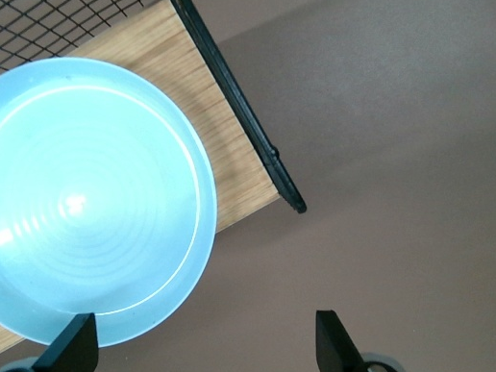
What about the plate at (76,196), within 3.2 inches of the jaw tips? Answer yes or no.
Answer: no
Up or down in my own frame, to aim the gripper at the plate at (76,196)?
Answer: up
